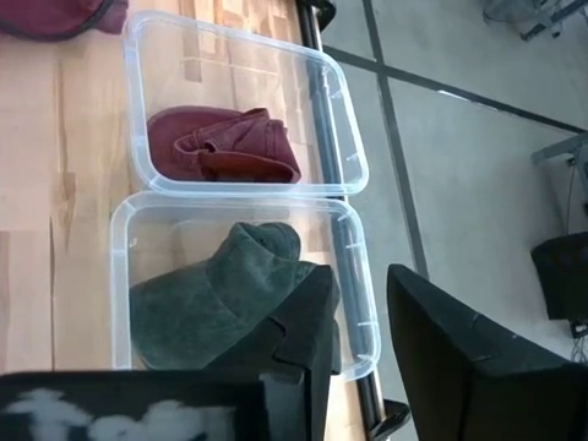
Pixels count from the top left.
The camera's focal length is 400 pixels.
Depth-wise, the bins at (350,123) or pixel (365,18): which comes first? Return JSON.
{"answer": "bins at (350,123)"}

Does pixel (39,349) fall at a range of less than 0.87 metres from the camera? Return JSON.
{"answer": true}

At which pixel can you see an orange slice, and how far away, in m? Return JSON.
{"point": null, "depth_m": null}

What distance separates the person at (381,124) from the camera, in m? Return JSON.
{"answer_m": null}

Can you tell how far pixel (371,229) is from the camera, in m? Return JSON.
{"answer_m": 1.86}

